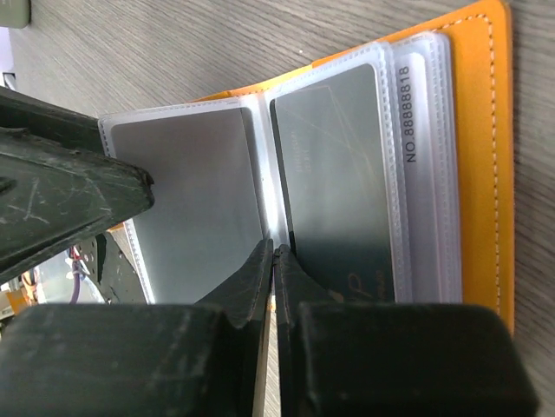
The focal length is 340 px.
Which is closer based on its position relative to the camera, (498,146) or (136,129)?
(498,146)

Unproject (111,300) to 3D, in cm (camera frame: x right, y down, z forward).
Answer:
(-18.1, 10.0, 36.5)

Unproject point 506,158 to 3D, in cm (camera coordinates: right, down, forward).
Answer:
(5.6, -1.2, 8.2)

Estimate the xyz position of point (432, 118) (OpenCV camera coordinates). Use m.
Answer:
(0.038, -0.022, 0.083)

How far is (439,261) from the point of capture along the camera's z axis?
89mm

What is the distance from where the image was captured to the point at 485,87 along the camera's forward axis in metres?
0.081

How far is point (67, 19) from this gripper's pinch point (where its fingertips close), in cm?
28.7

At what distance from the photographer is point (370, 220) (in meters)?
0.093

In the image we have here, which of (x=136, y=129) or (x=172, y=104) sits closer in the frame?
(x=136, y=129)

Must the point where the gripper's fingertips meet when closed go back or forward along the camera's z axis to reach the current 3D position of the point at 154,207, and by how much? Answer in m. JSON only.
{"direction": "back", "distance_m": 0.024}

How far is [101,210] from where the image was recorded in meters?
0.098

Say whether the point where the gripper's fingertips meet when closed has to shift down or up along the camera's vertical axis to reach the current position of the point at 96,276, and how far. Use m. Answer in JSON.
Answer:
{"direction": "down", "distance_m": 0.057}

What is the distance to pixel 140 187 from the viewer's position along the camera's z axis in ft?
0.329

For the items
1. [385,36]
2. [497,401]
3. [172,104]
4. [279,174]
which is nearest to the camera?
[497,401]

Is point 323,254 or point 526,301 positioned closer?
point 526,301

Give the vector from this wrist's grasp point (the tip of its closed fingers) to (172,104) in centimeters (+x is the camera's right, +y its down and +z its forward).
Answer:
(-5.9, -7.8, 4.7)

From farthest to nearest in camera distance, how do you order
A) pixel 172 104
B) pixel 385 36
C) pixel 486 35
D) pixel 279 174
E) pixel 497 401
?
pixel 172 104 > pixel 279 174 > pixel 385 36 > pixel 486 35 > pixel 497 401

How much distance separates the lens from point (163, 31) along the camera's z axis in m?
0.186

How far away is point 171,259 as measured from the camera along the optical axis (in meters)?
0.132

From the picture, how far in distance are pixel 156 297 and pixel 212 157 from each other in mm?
59

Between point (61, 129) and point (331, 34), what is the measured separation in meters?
0.098

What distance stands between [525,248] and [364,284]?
4.3 centimetres

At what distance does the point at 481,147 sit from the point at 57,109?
13.5 cm

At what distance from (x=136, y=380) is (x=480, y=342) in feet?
0.106

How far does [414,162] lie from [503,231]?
0.029 m

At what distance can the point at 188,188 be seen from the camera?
0.133 metres

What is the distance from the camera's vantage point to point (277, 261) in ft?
0.401
